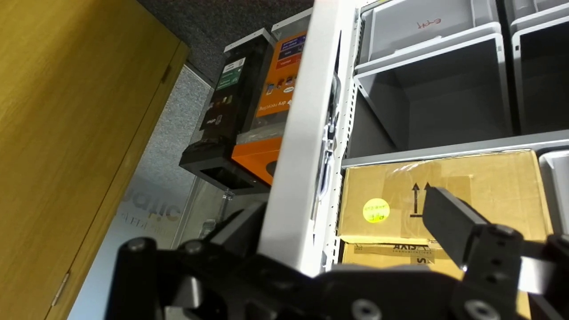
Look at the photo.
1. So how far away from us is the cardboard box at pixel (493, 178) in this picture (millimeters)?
626 millimeters.
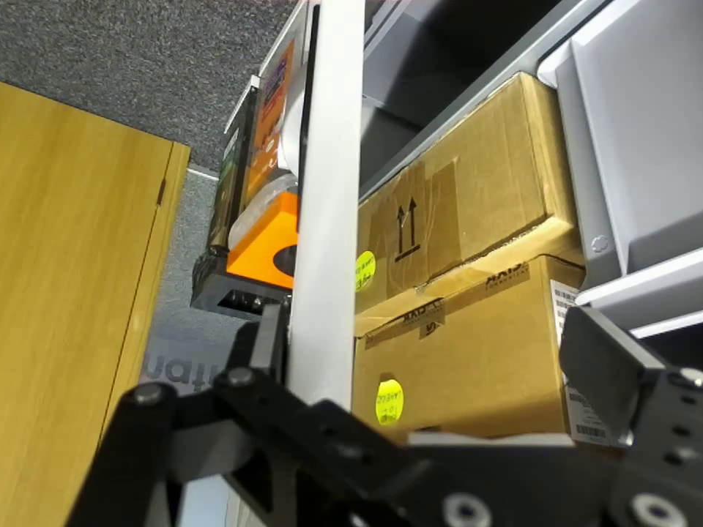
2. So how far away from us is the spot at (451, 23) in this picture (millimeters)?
1263 millimeters.
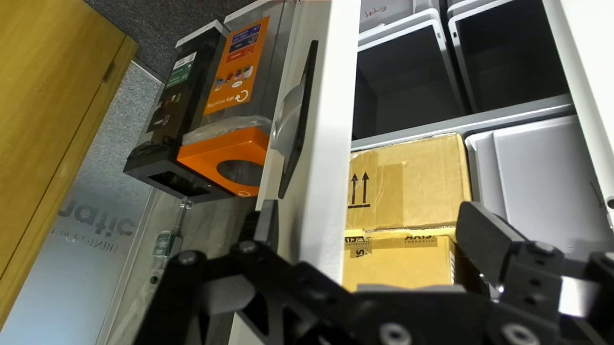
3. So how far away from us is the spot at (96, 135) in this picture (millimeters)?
1337 millimeters.
